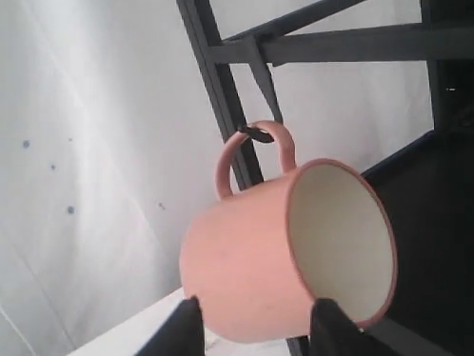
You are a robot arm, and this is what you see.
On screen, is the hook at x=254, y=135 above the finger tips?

Yep

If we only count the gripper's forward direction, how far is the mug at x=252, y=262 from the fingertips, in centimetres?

9.7

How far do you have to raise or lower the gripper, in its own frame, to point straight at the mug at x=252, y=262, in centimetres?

3.0 down

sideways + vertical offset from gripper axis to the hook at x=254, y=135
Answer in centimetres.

0.1 right, then 2.0 up

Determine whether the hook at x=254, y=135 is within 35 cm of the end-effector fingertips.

Yep

